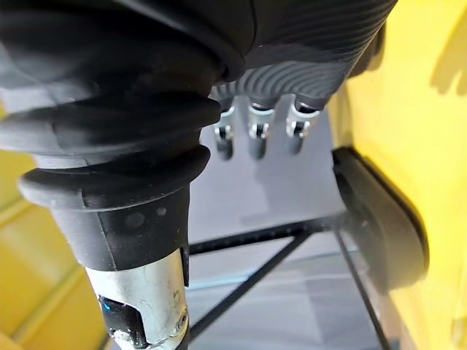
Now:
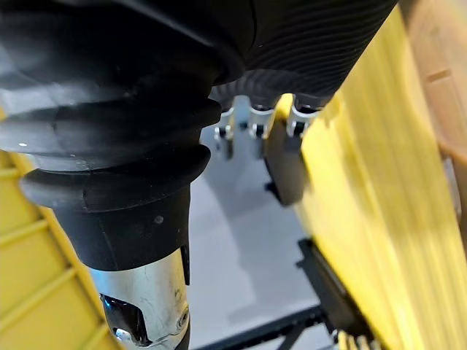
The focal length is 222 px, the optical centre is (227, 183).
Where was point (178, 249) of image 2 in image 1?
on the gripper
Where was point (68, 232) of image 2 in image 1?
on the gripper
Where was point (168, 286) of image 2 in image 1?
on the gripper
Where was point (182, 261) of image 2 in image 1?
on the gripper
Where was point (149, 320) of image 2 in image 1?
on the gripper
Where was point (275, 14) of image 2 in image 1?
on the gripper
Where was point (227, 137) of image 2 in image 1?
on the gripper
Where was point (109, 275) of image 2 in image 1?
on the gripper
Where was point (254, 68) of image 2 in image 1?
on the gripper
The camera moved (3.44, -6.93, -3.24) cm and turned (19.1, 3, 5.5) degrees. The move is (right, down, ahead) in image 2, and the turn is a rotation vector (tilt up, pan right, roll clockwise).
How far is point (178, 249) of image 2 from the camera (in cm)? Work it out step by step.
In image 1: it moves with the camera, so can't triangulate
Depth ≈ 7.5 cm
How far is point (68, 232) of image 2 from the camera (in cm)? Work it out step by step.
In image 1: it moves with the camera, so can't triangulate
Depth ≈ 6.4 cm
